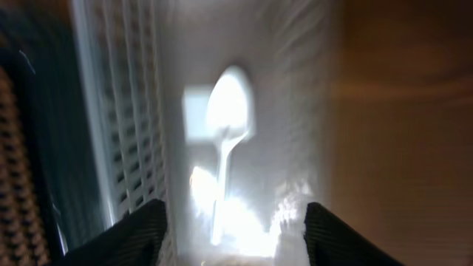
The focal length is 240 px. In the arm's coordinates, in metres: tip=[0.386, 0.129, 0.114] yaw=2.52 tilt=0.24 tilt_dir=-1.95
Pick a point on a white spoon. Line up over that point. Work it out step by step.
White spoon: at (230, 120)
Going straight down, the gripper lands at: (243, 143)
Error right in the image ≈ -0.011 m
Error up in the image ≈ 0.020 m
Image right, in the arm's axes = (cos(yaw), sin(yaw)) = (cos(2.52), sin(2.52)) = (-0.813, 0.582)
Image up, in the arm's axes = (-sin(yaw), cos(yaw)) = (-0.582, -0.813)
Move = error right * image right + error up * image up = -0.011 * (-0.813, 0.582) + 0.020 * (-0.582, -0.813) = (-0.003, -0.023) m
New position = tip + move = (0.386, 0.129) + (-0.003, -0.023) = (0.383, 0.106) m
Distance to move = sqrt((-0.003)^2 + (-0.023)^2) = 0.023 m
Already lined up (within 0.02 m)? 0.023 >= 0.02, so no
